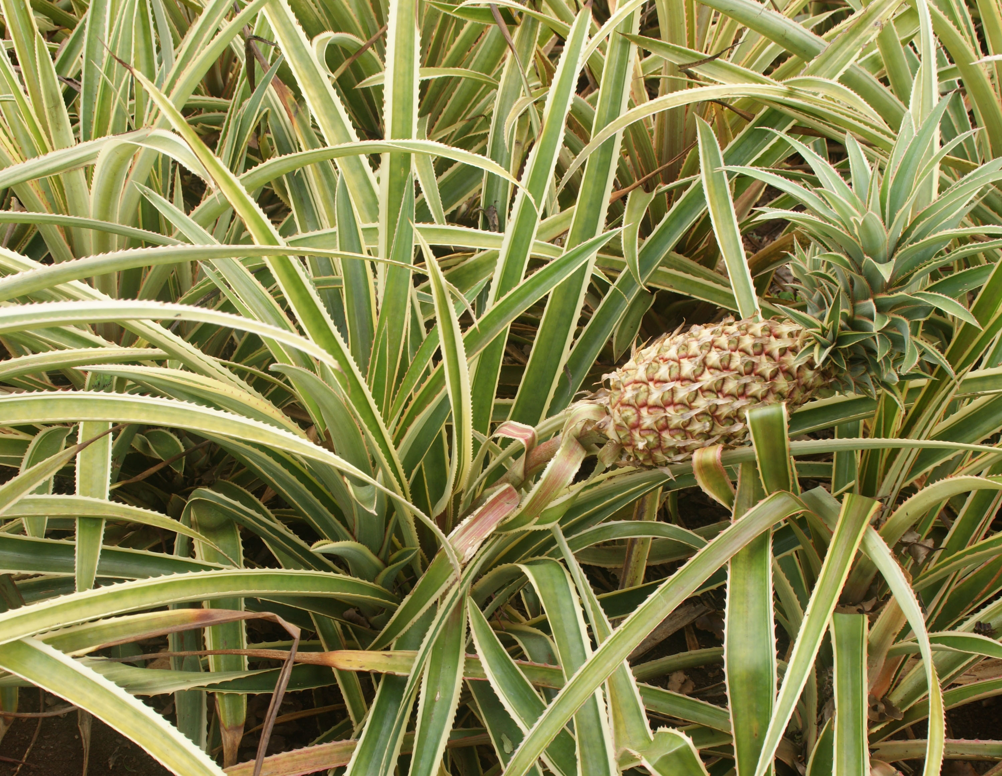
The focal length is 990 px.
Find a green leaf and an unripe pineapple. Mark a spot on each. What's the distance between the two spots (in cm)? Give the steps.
Green leaf: pixel (725, 222), depth: about 78.4 cm
Unripe pineapple: pixel (705, 386), depth: about 66.6 cm
Gap across the image: about 13.6 cm
Depth gap = 78.4 - 66.6 = 11.8 cm
Distance = sqrt(gap across the image^2 + depth gap^2) = sqrt(13.6^2 + 11.8^2) = 18.0 cm
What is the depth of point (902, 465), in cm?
78.0
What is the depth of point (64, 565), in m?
0.723
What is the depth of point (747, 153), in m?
0.893
